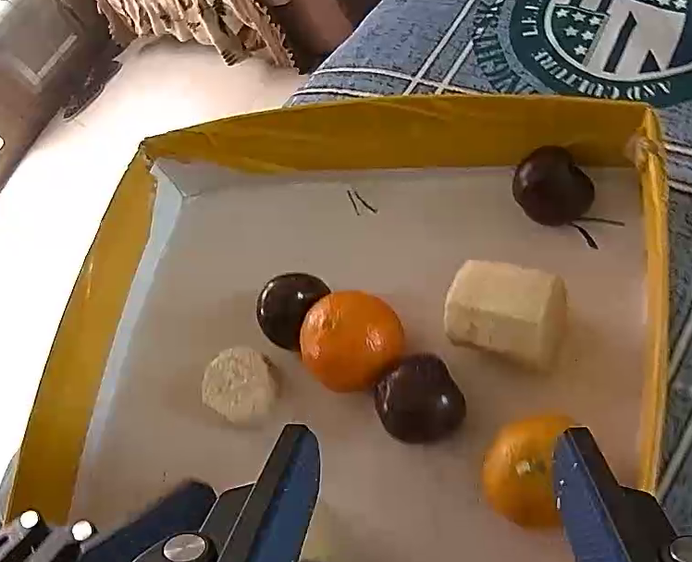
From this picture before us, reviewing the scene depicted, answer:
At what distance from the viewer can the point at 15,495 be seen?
0.20m

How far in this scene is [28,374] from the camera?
1682 mm

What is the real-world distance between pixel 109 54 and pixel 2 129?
0.68 m

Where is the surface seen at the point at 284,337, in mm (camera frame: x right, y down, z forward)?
(-23, 21, 208)

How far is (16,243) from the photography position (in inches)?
83.93

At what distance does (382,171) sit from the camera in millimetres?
238

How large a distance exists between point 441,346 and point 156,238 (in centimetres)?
15.8

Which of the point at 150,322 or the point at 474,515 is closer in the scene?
the point at 474,515

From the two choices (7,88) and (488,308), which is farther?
(7,88)

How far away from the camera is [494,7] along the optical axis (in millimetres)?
263

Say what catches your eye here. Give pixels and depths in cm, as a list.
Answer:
- yellow-rimmed tray (655, 300): 14.4 cm
- plum (419, 397): 16.9 cm

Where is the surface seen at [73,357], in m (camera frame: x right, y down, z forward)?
(-0.124, 0.033, 0.235)

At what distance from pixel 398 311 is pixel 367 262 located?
0.086 feet

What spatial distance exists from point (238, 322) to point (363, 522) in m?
0.10

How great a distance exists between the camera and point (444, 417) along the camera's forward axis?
0.17 m

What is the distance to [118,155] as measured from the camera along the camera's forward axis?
197.8 cm

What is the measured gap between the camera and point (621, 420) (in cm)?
15.7

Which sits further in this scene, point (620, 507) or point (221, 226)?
point (221, 226)
